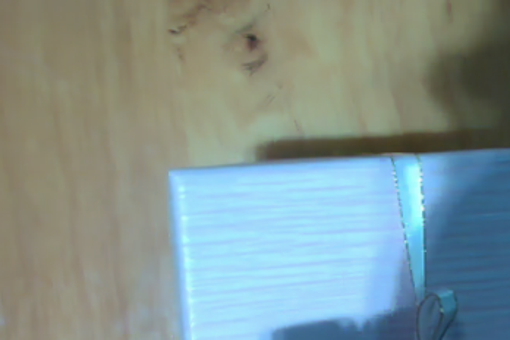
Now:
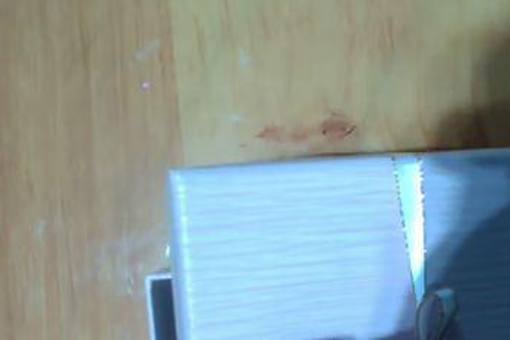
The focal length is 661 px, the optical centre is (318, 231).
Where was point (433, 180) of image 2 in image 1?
moved
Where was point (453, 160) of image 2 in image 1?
moved
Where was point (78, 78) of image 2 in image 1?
[116, 333]
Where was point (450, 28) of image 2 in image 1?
hidden
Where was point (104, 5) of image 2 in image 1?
[140, 260]
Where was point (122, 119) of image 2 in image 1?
out of view
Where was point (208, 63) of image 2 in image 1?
hidden
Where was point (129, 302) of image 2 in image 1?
out of view
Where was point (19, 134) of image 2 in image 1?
out of view
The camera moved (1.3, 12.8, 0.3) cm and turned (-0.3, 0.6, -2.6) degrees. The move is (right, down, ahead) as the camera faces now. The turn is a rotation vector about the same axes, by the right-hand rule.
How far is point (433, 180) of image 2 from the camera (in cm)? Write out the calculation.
Match in image 1: it moved, so can't triangulate
Depth by eye: about 18.2 cm
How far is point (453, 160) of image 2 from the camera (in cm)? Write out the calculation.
Match in image 1: it moved, so can't triangulate
Depth by eye: about 18.3 cm
